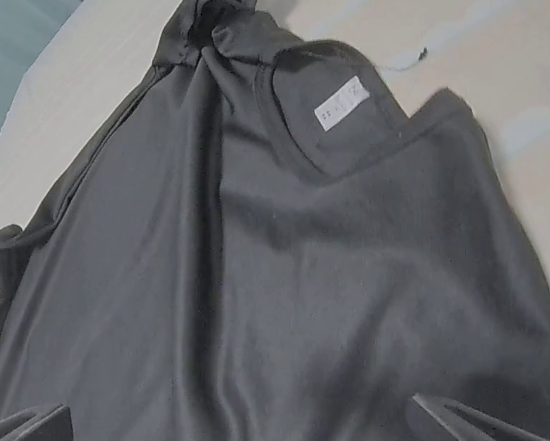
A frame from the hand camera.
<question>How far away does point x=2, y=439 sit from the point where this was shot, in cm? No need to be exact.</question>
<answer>6 centimetres</answer>
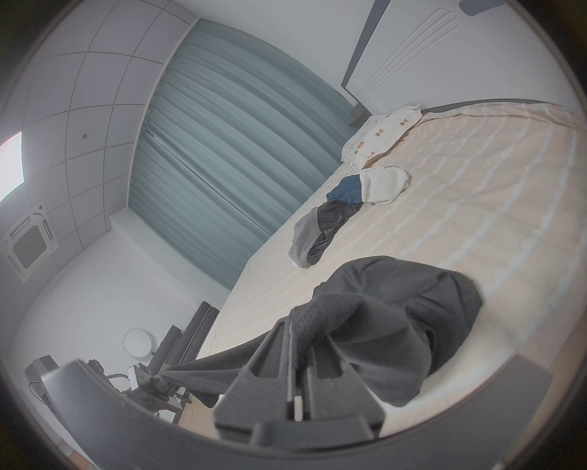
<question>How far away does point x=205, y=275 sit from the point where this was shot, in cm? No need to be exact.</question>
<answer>269 centimetres</answer>
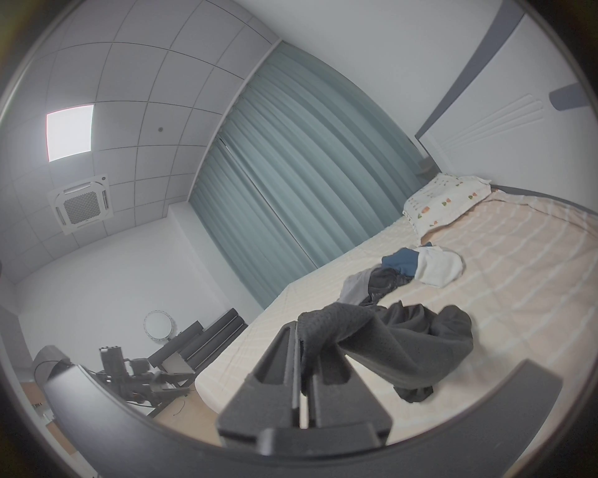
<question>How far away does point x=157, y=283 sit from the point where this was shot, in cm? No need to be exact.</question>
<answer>219 centimetres</answer>
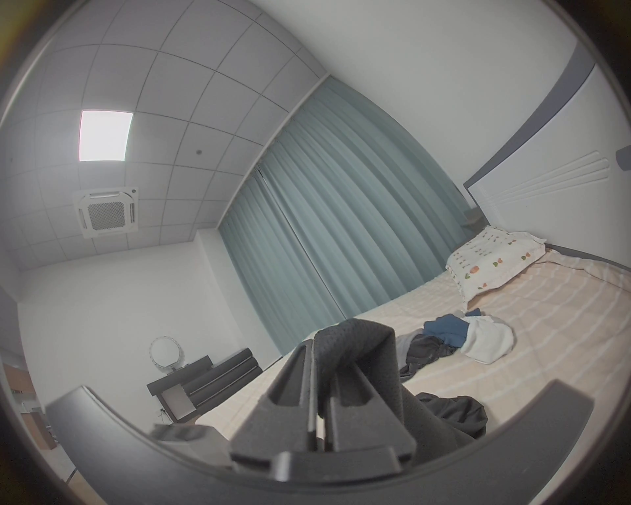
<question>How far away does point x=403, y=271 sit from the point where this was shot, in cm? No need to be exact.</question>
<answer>154 centimetres</answer>
